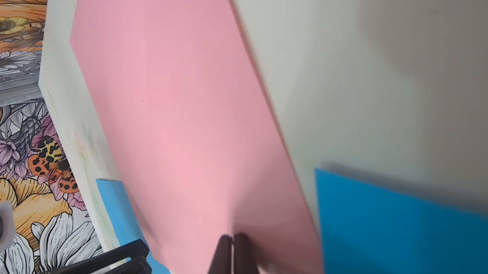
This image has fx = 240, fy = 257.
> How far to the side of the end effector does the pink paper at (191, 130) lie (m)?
left by 0.018 metres
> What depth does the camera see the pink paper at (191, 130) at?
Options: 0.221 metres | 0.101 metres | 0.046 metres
0.101 metres
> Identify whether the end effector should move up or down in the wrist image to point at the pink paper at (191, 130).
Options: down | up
up
